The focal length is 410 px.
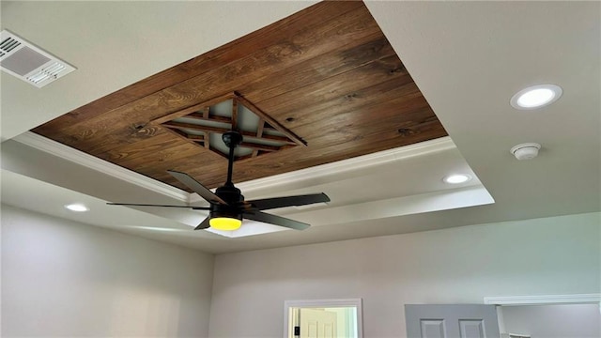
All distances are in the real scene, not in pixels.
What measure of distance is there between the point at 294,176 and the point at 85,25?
84.6 inches

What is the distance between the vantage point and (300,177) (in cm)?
331

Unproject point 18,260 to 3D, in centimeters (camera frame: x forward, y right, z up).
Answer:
(333, -228, -74)

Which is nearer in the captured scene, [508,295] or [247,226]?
[508,295]

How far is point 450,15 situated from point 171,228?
3.39 meters

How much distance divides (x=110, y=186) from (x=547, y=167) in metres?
3.02

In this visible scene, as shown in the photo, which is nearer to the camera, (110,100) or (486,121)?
(486,121)

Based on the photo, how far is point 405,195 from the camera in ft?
11.5

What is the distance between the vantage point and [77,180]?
9.79 feet

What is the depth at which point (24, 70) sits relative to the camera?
1.61m

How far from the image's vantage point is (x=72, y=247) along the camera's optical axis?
148 inches

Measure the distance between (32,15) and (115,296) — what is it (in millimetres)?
3381

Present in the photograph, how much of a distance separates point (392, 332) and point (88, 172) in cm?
299

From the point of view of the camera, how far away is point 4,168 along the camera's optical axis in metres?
2.58

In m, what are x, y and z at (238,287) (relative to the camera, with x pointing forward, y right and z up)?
(5.01, -0.76, -1.44)

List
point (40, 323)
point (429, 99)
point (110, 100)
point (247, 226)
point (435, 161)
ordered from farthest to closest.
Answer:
point (247, 226) > point (40, 323) > point (435, 161) > point (110, 100) > point (429, 99)

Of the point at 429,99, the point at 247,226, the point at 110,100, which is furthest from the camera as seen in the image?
the point at 247,226

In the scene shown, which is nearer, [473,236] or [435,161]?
[435,161]

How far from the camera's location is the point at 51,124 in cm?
257

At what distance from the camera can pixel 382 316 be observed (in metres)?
3.98

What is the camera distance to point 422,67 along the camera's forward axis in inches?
59.2

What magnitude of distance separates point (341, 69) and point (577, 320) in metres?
3.29

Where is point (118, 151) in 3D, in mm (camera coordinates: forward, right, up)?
(2957, -1304, 125)
